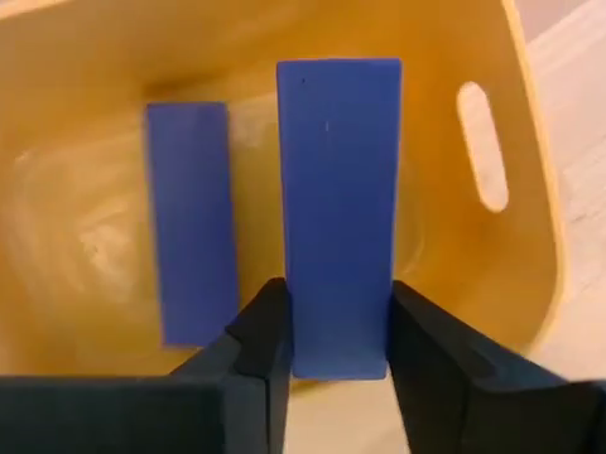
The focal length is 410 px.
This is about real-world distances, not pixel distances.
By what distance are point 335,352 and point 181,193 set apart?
8.2cm

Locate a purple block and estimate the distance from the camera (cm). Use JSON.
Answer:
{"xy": [336, 215], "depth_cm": 8.8}

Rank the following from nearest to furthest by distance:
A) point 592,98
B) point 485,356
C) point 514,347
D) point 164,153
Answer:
point 485,356 < point 514,347 < point 164,153 < point 592,98

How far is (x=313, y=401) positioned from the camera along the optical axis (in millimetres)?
163

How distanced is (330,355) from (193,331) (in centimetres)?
7.0

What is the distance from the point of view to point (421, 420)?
0.272ft

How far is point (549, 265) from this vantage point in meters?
0.110

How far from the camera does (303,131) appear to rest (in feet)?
0.276

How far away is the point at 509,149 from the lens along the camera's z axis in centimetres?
11.5

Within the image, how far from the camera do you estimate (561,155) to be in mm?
163

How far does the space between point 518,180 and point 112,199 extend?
0.136 metres

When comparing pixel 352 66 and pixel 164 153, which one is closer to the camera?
pixel 352 66

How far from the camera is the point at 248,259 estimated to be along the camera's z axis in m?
0.159

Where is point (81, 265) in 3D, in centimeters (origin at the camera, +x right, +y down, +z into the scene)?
(-8.3, 1.4, 15.1)

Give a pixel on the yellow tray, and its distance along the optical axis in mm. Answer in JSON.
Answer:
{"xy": [513, 317], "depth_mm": 121}

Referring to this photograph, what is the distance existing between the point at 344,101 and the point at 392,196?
0.072 feet

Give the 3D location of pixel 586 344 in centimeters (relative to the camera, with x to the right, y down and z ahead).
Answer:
(12.0, 5.0, 17.2)

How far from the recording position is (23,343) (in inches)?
5.68

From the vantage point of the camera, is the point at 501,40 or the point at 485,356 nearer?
the point at 485,356
